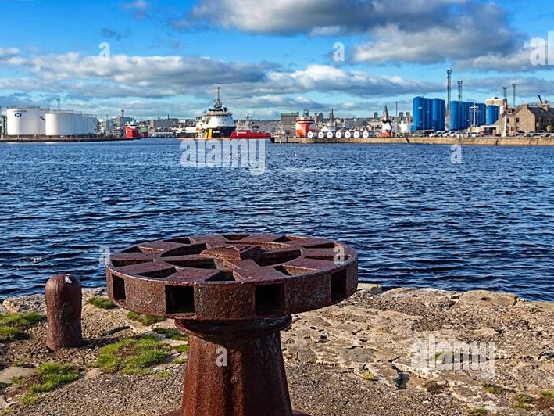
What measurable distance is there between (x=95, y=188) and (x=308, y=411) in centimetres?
3507

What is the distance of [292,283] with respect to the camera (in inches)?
154

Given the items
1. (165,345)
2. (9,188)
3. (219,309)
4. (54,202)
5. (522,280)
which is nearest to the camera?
(219,309)

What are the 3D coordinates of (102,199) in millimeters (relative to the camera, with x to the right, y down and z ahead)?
(-9438, -481, 32377)

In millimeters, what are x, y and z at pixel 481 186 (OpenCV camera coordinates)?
(13111, -1410, 40754)

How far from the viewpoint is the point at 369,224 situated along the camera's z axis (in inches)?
924

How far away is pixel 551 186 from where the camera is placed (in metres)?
40.5

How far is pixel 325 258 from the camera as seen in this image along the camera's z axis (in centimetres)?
485

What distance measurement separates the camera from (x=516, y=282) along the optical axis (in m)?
15.0

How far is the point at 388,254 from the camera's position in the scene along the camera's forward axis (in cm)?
1801

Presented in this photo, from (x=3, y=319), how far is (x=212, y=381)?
502cm

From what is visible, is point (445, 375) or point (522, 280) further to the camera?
point (522, 280)

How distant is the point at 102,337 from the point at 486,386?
4454 millimetres

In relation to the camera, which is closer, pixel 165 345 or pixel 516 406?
pixel 516 406

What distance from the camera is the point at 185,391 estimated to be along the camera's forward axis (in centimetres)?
449

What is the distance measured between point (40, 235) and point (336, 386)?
1654 centimetres

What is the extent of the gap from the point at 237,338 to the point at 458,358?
12.3ft

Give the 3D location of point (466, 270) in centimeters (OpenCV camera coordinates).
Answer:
(481, 160, 1617)

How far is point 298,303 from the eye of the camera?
13.0 ft

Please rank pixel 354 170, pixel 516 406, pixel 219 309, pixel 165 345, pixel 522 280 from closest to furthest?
pixel 219 309 → pixel 516 406 → pixel 165 345 → pixel 522 280 → pixel 354 170

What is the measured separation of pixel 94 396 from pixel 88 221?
19022 millimetres

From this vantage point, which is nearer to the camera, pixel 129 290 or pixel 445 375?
pixel 129 290

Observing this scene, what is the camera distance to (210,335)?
4131 mm
